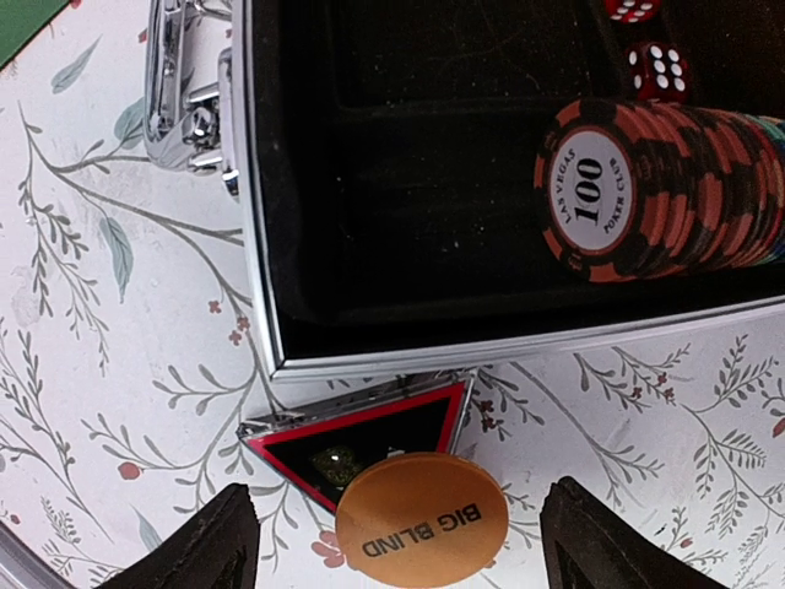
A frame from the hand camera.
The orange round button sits 0.010m from the gripper's fingertips.
